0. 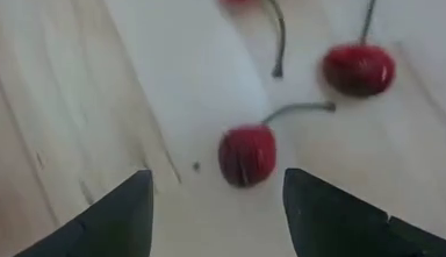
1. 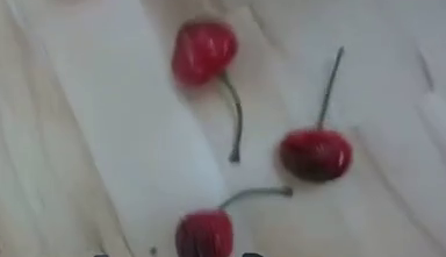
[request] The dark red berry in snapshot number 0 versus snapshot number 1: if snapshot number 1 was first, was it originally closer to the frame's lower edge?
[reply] Yes
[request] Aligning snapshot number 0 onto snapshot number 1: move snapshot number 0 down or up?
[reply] Down
